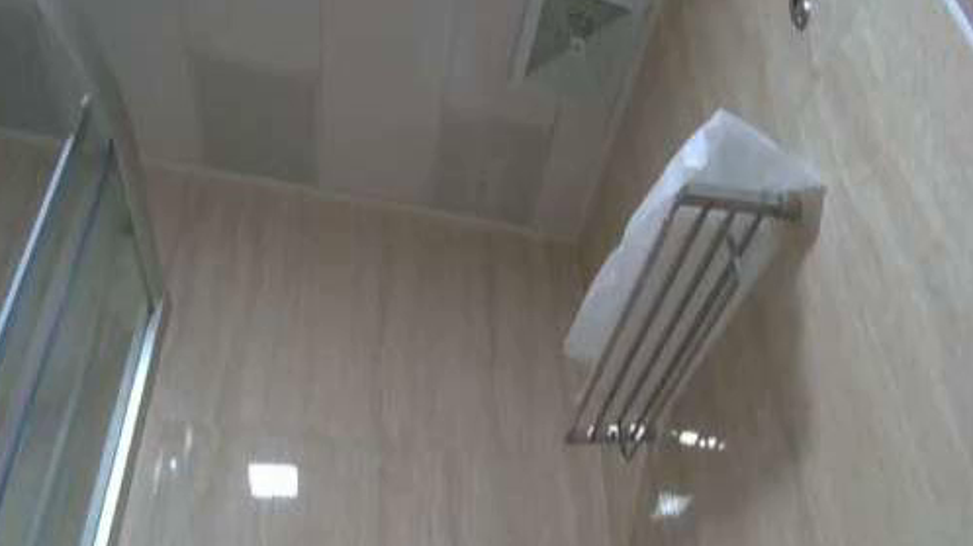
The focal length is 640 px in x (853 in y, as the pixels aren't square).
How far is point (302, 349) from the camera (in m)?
1.578
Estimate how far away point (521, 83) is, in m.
1.619
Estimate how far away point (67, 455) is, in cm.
112.4
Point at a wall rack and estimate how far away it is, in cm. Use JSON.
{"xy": [674, 308], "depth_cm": 111.6}
